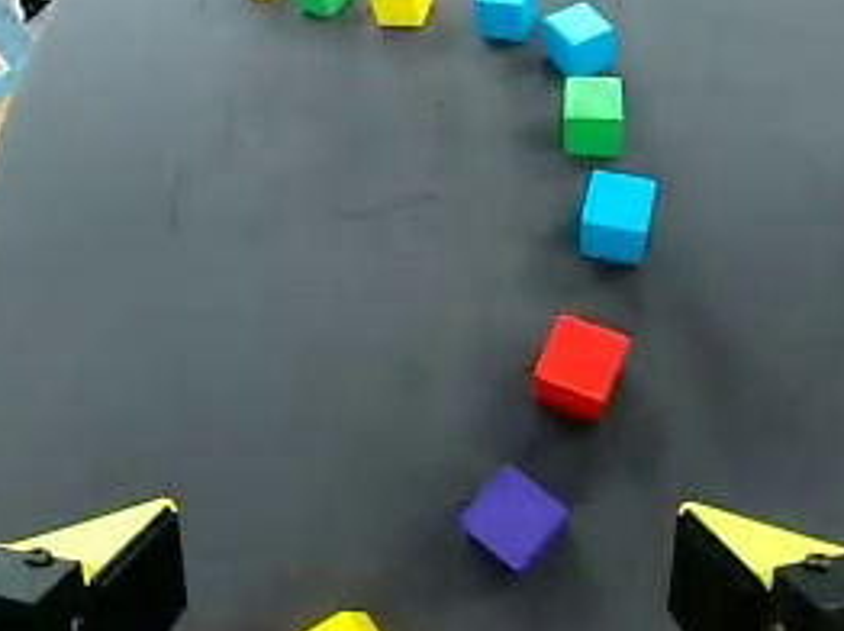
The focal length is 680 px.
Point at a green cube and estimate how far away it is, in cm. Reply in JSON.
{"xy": [591, 98], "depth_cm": 33.1}
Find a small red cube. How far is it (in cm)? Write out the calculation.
Location: (581, 355)
Opposite edges: (563, 409), (596, 325)
Size in pixels = sqrt((596 - 563)^2 + (409 - 325)^2) = 90 px
Physical size: about 3.6 cm
Depth = focal length * physical size / size in pixels = 680 * 3.6 / 90 = 27.2 cm
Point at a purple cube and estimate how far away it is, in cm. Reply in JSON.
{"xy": [510, 516], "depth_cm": 23.6}
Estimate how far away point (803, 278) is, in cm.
29.1
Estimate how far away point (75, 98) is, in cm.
47.1
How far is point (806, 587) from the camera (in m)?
0.066
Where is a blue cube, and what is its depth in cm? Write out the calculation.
Location: (620, 204)
Opposite edges: (607, 262), (626, 174)
Size in pixels = sqrt((626 - 607)^2 + (262 - 174)^2) = 90 px
Physical size: about 4.2 cm
Depth = focal length * physical size / size in pixels = 680 * 4.2 / 90 = 31.7 cm
